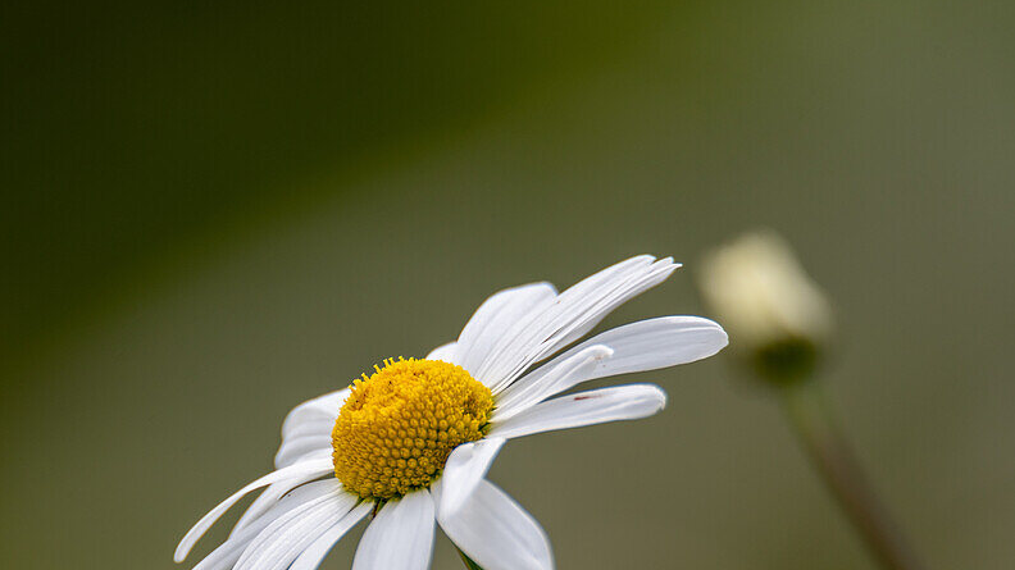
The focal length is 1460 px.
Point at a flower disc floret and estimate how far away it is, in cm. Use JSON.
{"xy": [406, 425], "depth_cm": 10.6}
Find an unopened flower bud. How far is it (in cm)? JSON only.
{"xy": [768, 305], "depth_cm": 14.1}
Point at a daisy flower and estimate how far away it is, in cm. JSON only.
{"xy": [424, 472], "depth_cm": 10.5}
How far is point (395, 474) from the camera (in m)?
0.10
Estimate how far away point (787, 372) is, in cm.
13.8
